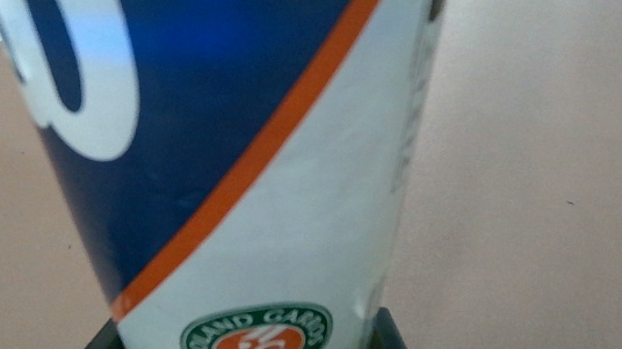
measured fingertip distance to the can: 13.0 cm
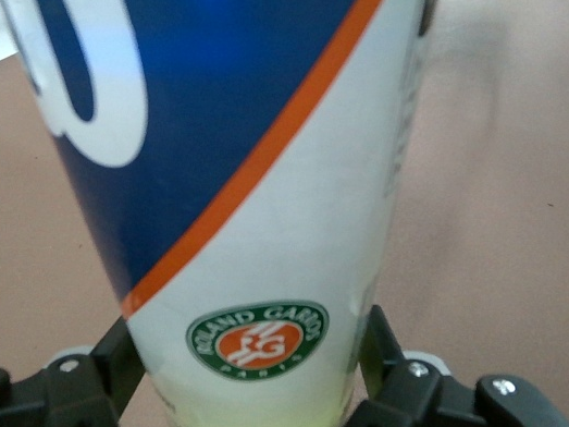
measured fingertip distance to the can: 13.4 cm
